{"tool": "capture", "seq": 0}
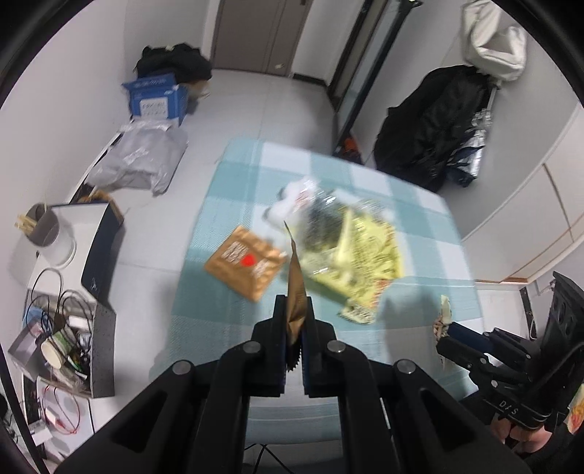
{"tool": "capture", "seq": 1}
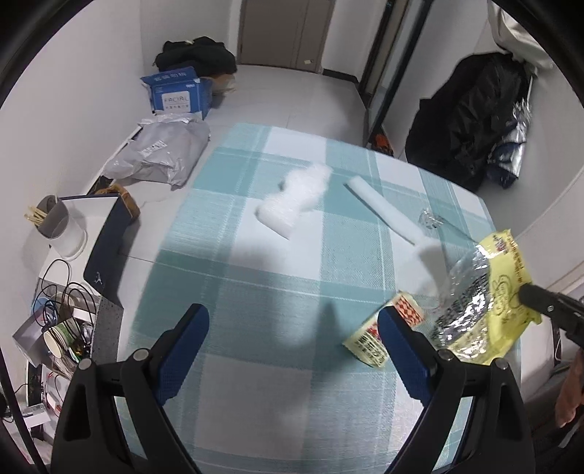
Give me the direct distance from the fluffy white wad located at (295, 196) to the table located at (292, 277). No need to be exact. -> Approx. 67 mm.
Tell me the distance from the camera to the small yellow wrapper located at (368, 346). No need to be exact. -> Approx. 147 mm.
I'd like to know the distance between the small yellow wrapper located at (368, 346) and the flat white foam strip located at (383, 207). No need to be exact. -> Approx. 134 mm.
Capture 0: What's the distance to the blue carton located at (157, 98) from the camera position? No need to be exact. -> Approx. 760 mm.
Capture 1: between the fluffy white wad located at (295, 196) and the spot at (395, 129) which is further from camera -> The spot at (395, 129).
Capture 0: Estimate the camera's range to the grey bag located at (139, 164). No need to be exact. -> Approx. 603 mm.
